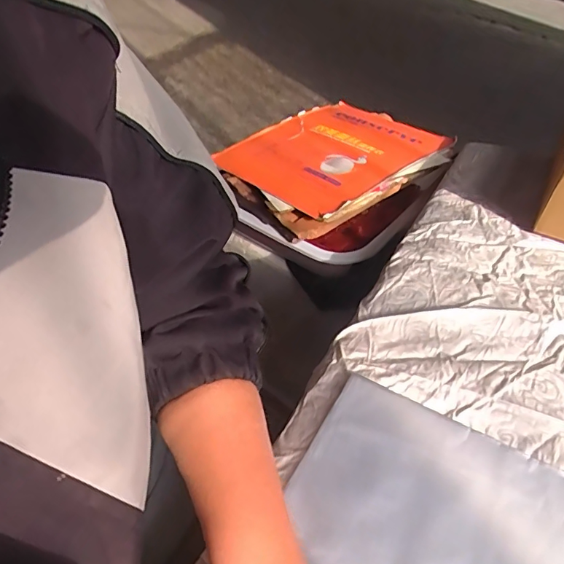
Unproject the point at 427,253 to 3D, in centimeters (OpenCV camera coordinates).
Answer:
(15.8, -3.1, 49.7)

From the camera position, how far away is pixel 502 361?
39.2cm

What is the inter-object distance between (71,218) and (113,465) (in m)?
0.109

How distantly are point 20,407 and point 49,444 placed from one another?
20mm

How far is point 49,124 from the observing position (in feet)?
0.547

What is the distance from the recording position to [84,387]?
192 mm

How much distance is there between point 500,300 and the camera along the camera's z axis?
1.444ft

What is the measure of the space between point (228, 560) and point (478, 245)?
0.410 m

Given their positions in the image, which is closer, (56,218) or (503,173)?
(56,218)

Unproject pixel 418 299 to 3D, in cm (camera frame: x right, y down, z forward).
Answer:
(13.3, 1.7, 44.3)

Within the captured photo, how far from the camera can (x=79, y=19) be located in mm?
175

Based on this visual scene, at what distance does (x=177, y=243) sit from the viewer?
23.3 cm

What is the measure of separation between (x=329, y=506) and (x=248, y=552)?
93 mm

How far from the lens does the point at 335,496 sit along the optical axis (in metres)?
0.307

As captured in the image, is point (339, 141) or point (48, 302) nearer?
point (48, 302)

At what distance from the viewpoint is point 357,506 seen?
0.304 metres

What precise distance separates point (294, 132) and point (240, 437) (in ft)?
1.889

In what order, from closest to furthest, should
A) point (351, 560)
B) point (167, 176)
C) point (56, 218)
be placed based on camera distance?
point (56, 218) < point (167, 176) < point (351, 560)

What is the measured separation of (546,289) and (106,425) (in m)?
0.429

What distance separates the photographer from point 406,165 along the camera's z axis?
641 mm

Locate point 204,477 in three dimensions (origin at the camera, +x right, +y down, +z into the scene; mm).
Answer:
(-42, 105, 245)

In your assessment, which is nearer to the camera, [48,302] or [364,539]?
[48,302]

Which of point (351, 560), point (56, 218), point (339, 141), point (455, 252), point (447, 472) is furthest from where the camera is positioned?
point (339, 141)
